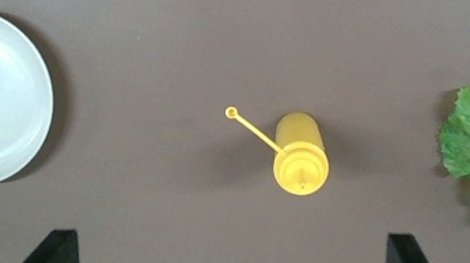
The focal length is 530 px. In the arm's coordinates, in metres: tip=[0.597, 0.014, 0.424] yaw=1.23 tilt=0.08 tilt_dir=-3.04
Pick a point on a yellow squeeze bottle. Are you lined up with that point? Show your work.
Yellow squeeze bottle: at (300, 168)
Spot straight below the gripper: (272, 91)
Offset right in the picture ≈ 0.027 m
Offset up in the picture ≈ -0.049 m
Picture right, in the arm's axes = (cos(yaw), sin(yaw)) = (cos(1.23), sin(1.23)) = (0.334, 0.942)
Picture up, in the arm's axes = (-sin(yaw), cos(yaw)) = (-0.942, 0.334)
Move = offset right * picture right + offset up * picture up = 0.027 * (0.334, 0.942) + (-0.049) * (-0.942, 0.334) = (0.055, 0.009) m
Target = tip + move = (0.597, 0.014) + (0.055, 0.009) = (0.652, 0.023) m
Length of the move = sqrt(0.055^2 + 0.009^2) = 0.056 m
Lined up (within 0.02 m)? 0.056 >= 0.02, so no
